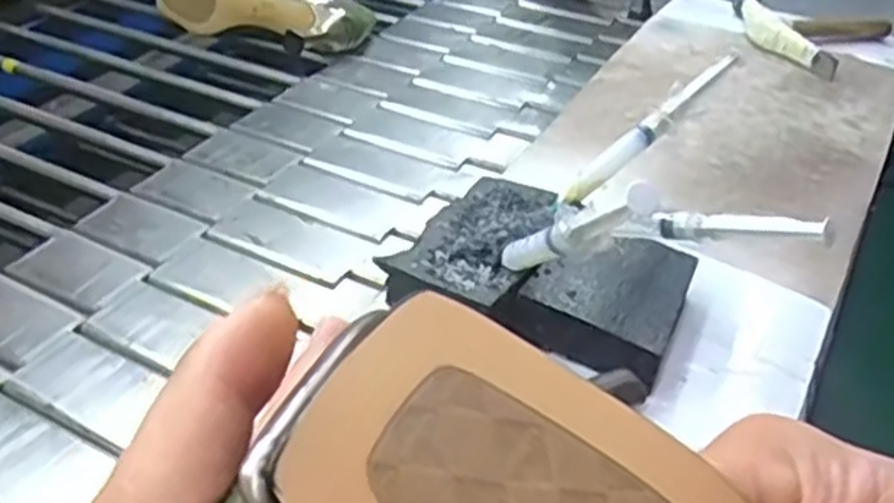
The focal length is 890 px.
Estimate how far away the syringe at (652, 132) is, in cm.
59.4
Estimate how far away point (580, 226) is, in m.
0.44
